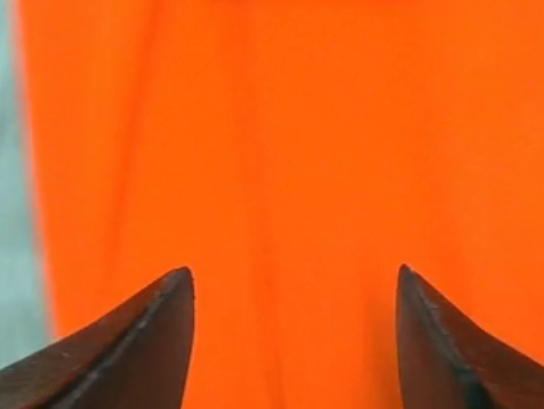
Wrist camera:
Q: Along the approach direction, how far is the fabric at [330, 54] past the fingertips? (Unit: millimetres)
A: 124 millimetres.
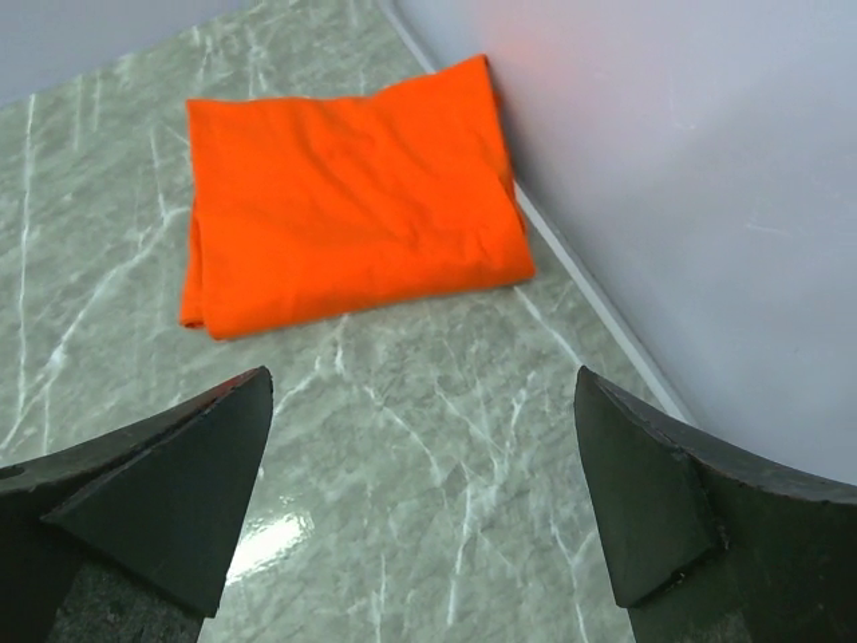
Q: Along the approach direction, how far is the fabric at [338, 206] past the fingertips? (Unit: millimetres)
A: 232 millimetres.
